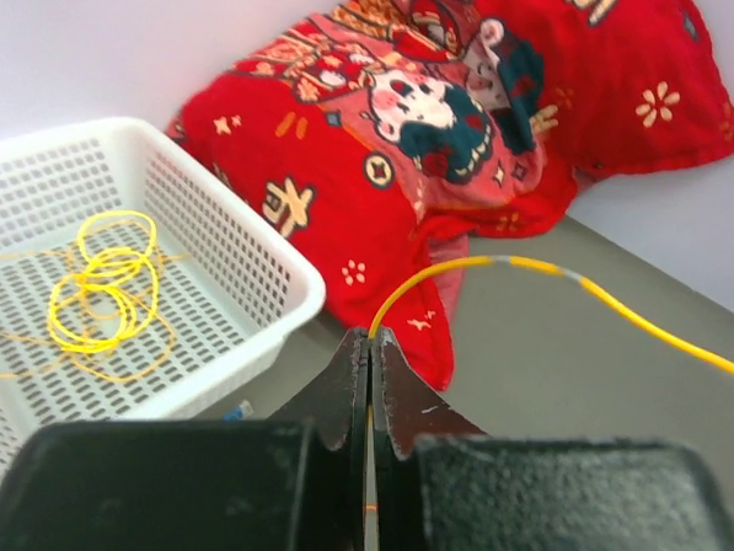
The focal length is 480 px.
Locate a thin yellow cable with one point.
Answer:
(519, 261)

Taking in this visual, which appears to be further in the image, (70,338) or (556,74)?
(556,74)

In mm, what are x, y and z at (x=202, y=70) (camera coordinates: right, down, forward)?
(-201, -250, 585)

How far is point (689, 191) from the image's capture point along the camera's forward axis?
22.81 inches

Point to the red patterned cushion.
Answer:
(460,130)

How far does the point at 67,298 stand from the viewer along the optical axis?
0.46m

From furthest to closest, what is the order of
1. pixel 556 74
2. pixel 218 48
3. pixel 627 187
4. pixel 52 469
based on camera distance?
pixel 627 187
pixel 218 48
pixel 556 74
pixel 52 469

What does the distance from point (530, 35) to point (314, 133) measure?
0.849 ft

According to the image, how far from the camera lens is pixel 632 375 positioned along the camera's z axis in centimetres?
48.5

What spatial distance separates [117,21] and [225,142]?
0.514 feet

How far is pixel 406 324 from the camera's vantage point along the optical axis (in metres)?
0.46

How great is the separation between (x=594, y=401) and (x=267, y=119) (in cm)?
43.0

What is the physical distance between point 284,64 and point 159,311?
0.30 metres

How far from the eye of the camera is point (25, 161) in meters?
0.47

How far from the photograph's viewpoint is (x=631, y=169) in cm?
57.4

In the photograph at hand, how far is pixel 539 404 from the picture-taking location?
0.45 meters

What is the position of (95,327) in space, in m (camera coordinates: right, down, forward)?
(-0.251, 0.048, 0.440)

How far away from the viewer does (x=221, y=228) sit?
453 millimetres

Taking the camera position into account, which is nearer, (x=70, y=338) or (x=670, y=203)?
(x=70, y=338)
